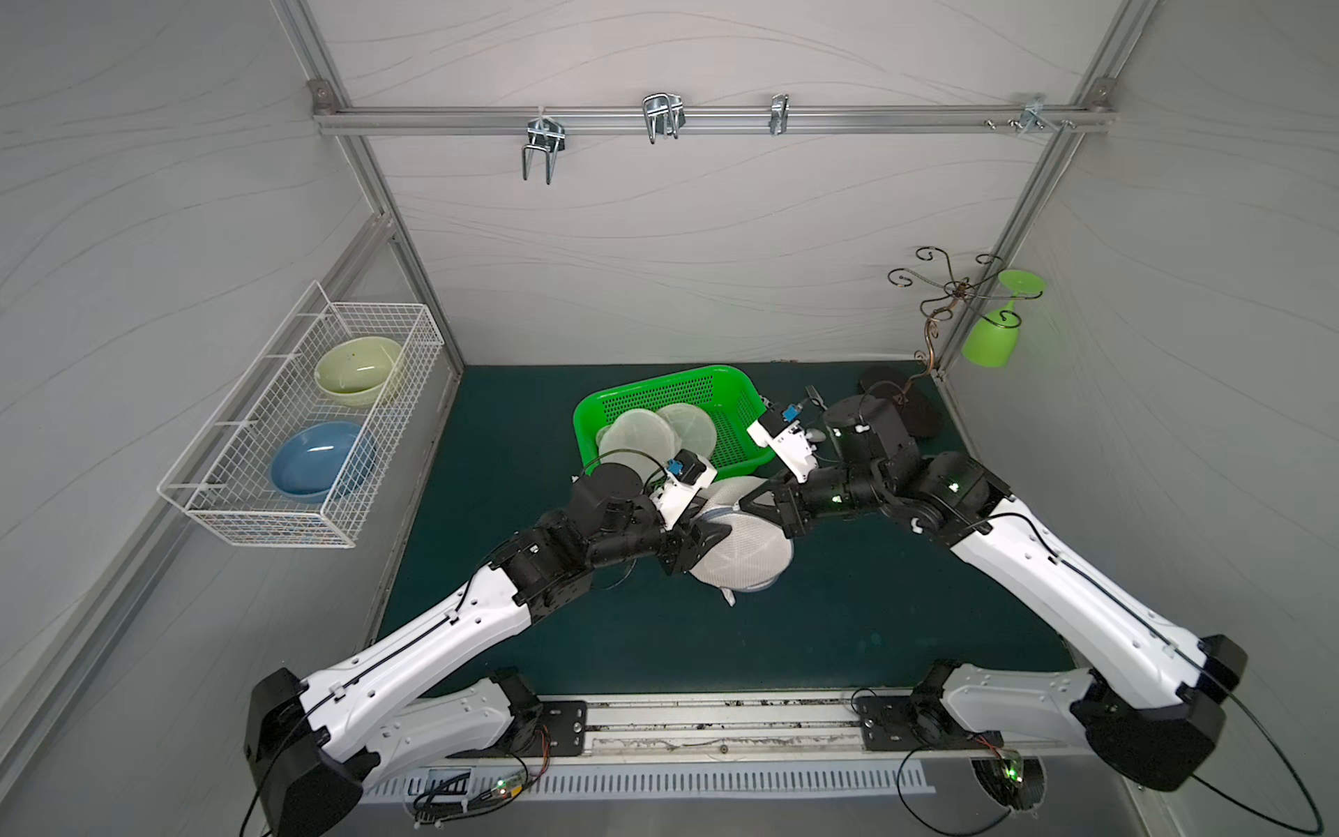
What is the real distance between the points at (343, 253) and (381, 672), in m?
0.714
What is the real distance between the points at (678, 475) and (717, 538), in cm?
12.7
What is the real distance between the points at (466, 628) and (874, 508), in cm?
41.7
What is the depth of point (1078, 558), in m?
0.442
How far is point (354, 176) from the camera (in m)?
0.882
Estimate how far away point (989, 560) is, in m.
0.448
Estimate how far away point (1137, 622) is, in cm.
41.2
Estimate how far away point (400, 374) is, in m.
0.705
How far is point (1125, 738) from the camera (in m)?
0.423
